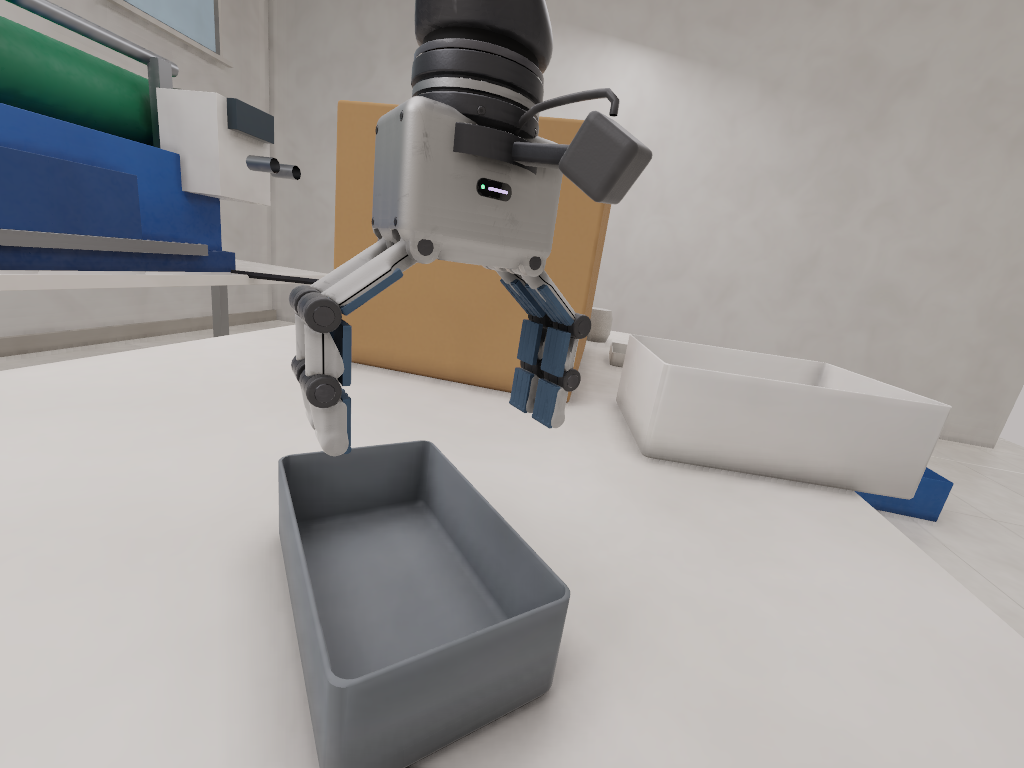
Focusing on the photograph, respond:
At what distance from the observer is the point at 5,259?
138.7 centimetres

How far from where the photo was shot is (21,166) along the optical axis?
4.442 ft

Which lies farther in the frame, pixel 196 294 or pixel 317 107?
pixel 317 107

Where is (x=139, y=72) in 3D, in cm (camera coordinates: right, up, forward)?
(-304.9, 255.0, 354.4)

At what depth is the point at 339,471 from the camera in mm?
375

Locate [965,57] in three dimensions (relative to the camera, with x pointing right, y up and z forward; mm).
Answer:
(3733, 2687, 3563)

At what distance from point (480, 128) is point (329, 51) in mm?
5884

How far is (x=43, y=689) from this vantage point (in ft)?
0.733

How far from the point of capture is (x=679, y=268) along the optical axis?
4383 mm

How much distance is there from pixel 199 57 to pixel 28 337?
288.6cm

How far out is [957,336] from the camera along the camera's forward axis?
4.034m

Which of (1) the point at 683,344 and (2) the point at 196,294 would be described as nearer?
(1) the point at 683,344

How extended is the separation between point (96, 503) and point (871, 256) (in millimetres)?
5354

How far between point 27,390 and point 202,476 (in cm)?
35.9

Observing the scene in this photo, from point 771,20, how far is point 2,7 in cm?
562.6

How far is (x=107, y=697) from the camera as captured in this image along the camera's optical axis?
0.734 ft

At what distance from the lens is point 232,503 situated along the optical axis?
0.393 m

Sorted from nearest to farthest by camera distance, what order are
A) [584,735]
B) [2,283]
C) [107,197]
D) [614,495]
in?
[584,735] < [614,495] < [2,283] < [107,197]

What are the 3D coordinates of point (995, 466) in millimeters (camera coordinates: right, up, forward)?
(4079, -696, 3652)

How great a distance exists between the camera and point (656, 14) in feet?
12.870

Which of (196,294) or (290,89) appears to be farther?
(290,89)

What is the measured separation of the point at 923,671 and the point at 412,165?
1.550ft

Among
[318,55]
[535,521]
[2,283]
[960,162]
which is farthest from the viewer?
[318,55]
